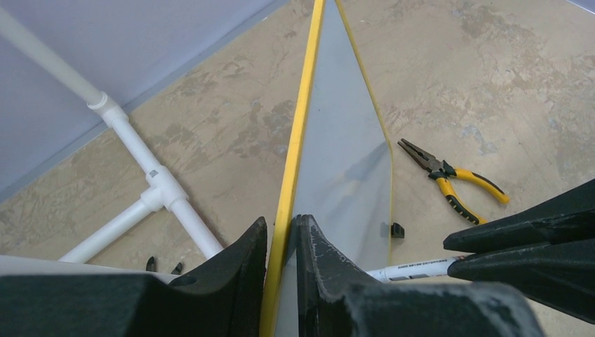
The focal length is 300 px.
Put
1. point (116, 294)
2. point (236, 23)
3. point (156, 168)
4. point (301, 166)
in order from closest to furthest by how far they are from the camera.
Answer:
point (116, 294) → point (301, 166) → point (156, 168) → point (236, 23)

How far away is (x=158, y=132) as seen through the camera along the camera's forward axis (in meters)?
0.49

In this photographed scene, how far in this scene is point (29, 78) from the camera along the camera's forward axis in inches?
16.43

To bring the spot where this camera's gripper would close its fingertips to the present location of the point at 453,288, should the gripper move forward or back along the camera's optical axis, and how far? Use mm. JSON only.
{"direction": "back", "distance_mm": 115}

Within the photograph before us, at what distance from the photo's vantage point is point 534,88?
47.4 centimetres

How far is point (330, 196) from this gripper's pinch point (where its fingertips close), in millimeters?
53

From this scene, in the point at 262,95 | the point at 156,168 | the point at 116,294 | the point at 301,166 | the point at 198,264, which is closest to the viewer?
the point at 116,294

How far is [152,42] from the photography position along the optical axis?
504 mm

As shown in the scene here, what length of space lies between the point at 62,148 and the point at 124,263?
0.824 feet

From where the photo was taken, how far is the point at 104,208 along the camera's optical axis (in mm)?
449

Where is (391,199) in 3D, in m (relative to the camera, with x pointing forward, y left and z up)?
(0.411, -0.122, -0.038)

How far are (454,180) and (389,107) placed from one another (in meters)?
0.15

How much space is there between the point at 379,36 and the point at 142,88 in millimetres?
440

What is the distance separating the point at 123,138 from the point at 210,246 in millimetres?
232

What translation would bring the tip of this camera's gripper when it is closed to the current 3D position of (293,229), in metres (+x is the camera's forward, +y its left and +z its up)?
(-0.005, -0.004, -0.003)

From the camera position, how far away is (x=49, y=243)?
43.4 cm

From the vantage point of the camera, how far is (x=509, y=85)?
48.0 cm

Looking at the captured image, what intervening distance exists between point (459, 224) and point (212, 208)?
34.4 centimetres

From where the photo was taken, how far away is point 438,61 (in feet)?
1.67

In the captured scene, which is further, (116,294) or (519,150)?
(519,150)

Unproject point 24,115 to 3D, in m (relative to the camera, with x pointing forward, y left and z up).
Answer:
(0.444, 0.414, 0.083)

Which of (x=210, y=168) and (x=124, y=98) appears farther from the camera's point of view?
(x=124, y=98)

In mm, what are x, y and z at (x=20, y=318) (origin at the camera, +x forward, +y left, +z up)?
(31, 29, -15)

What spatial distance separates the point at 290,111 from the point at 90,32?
0.31 metres

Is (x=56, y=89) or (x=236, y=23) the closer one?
(x=56, y=89)

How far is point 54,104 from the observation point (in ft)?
1.51

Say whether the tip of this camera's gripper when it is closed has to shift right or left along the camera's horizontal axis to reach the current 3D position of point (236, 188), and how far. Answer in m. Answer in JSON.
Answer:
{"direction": "left", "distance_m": 0.090}
